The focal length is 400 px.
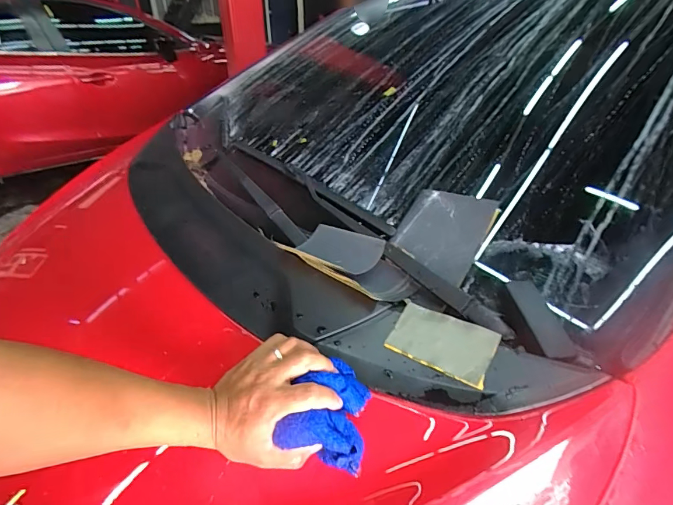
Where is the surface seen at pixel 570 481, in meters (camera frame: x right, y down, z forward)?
(0.225, 0.220, 0.378)

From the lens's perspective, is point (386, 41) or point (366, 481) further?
point (386, 41)

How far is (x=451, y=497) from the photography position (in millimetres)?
370

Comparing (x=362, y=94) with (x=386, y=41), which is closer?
(x=362, y=94)

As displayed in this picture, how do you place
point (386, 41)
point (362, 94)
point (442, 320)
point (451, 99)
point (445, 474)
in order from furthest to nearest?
1. point (386, 41)
2. point (362, 94)
3. point (451, 99)
4. point (442, 320)
5. point (445, 474)

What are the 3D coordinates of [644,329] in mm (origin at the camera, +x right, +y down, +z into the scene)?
(336, 84, 433)

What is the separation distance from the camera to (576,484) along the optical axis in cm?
37.7

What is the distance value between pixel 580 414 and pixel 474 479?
12.6 centimetres

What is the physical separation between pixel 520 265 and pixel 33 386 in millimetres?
552

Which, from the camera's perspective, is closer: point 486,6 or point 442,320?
point 442,320

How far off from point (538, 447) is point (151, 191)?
0.898 meters

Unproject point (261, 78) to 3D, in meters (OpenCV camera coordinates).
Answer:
(-0.248, -0.578, 1.342)

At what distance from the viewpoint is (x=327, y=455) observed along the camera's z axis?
0.414 meters

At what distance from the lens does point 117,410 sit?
33.4 cm

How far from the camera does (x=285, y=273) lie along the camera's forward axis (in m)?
0.613

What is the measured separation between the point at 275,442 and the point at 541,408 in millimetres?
272

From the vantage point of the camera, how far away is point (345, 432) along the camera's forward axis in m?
0.400

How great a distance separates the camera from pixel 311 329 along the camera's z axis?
516mm

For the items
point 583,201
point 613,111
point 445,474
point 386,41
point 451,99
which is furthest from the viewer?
point 386,41

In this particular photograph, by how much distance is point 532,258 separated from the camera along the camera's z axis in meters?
0.557

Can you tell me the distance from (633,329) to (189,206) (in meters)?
0.786

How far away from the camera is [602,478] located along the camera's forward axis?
0.379 m

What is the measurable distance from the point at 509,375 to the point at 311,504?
0.806 feet
